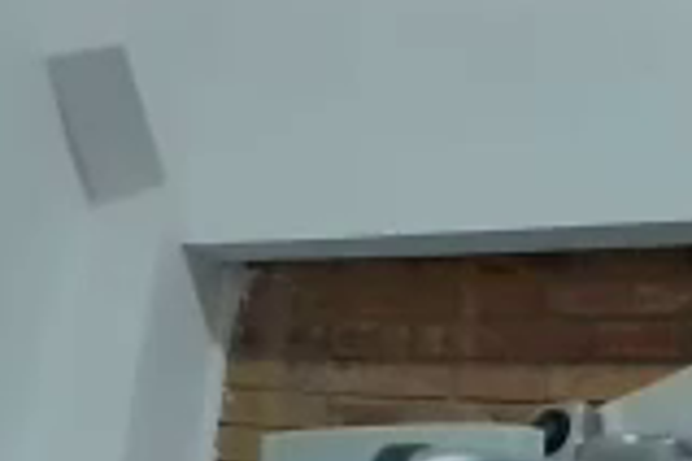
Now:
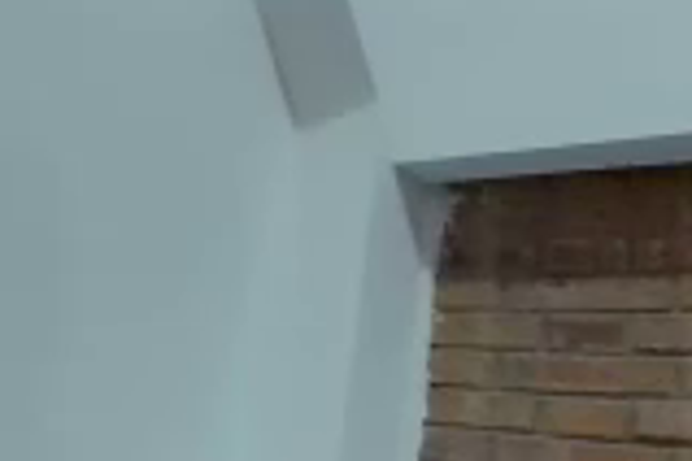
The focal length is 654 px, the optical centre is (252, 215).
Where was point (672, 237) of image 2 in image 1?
[454, 326]
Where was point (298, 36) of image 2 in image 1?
[91, 115]
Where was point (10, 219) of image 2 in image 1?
out of view
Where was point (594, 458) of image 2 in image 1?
out of view
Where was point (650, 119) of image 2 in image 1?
[425, 217]
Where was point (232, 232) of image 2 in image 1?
[10, 316]
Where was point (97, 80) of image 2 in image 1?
out of view
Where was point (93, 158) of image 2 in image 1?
out of view
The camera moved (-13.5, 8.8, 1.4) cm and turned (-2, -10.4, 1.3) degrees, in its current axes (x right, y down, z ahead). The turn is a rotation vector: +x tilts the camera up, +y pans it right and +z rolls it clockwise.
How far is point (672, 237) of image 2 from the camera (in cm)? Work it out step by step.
Same point in image 1: (454, 326)
Lens distortion: too large to triangulate
Depth ≈ 81.2 cm
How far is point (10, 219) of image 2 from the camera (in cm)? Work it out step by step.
Same point in image 1: out of view, so can't triangulate
Depth ≈ 59.9 cm
